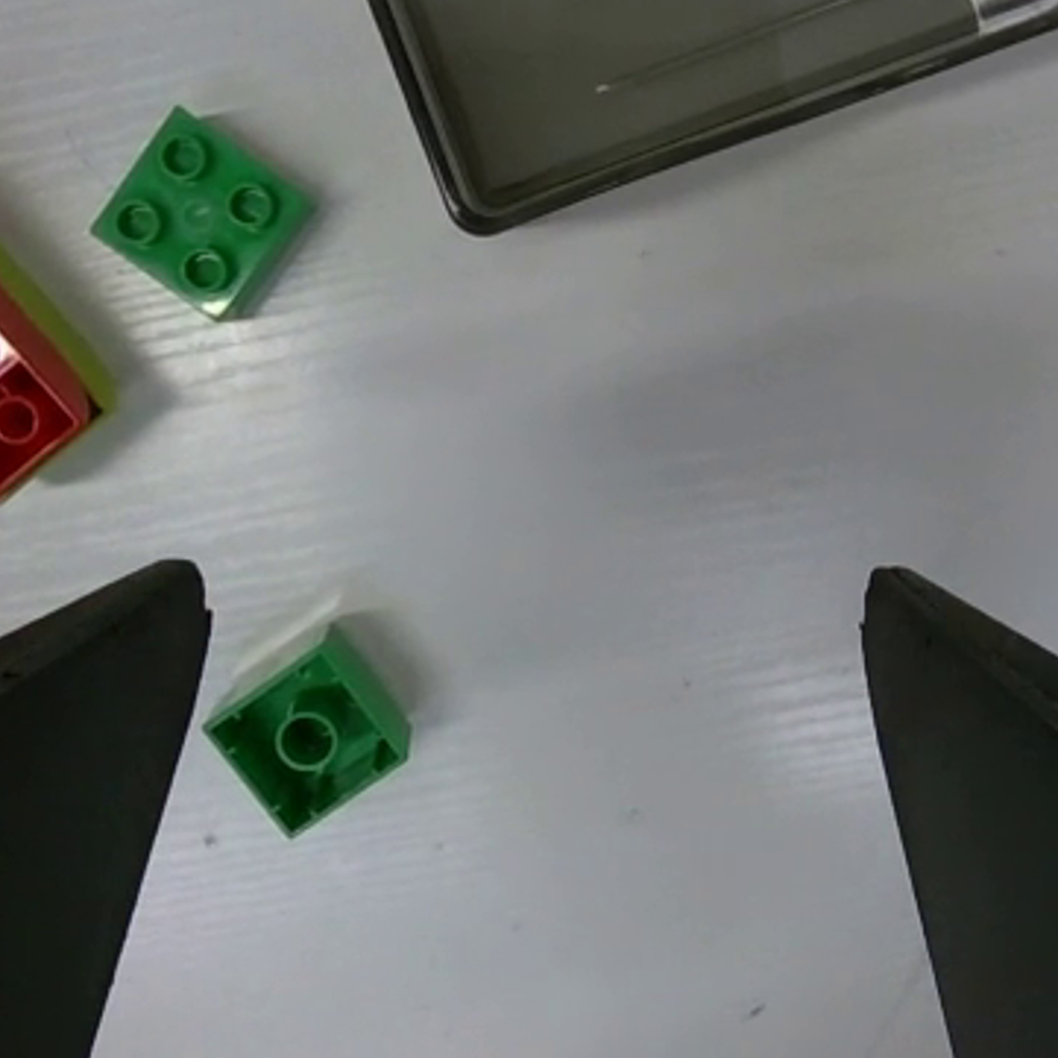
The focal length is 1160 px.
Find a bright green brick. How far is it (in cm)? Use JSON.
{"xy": [317, 734], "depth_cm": 25.5}
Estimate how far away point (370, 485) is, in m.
0.26
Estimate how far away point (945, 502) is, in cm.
27.3
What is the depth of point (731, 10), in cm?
25.3
